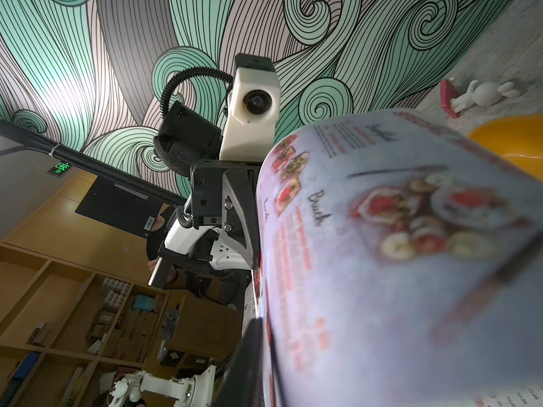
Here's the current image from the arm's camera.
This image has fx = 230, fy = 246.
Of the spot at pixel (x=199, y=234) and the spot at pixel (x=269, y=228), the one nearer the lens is the spot at pixel (x=269, y=228).
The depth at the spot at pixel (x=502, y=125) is 0.350 meters.
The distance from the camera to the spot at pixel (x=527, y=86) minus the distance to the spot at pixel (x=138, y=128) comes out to -0.260 meters.
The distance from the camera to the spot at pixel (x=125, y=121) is 0.626 meters.
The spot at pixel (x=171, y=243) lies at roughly 0.438 meters from the camera.
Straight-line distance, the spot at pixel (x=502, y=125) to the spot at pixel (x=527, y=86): 0.106 meters.
